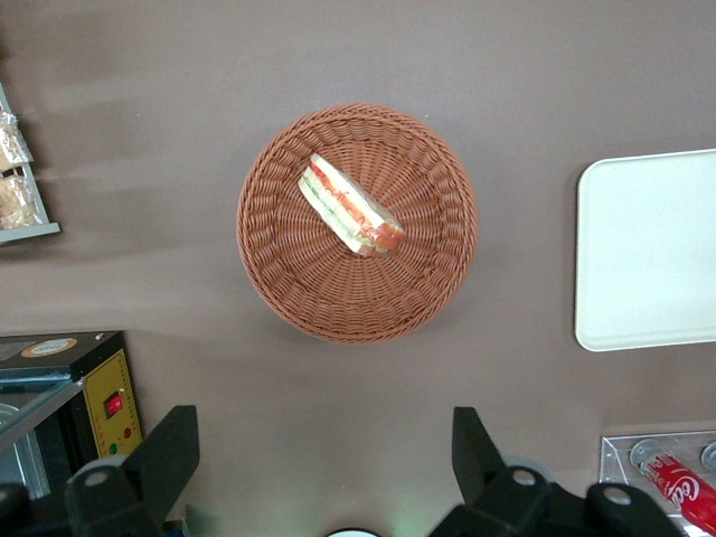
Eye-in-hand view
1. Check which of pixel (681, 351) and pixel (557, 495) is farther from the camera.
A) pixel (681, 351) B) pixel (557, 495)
A) pixel (681, 351)
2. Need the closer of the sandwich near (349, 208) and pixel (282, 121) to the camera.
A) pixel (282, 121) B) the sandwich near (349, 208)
B) the sandwich near (349, 208)
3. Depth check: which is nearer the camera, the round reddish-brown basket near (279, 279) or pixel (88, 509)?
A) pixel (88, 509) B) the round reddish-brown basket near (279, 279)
A) pixel (88, 509)
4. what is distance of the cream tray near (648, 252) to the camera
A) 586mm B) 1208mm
A) 586mm
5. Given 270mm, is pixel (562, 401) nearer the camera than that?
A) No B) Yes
A) No
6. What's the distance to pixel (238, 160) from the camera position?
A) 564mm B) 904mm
A) 564mm
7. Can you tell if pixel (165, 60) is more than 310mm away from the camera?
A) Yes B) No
A) Yes
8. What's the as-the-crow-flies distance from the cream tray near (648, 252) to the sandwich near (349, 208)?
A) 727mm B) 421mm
B) 421mm
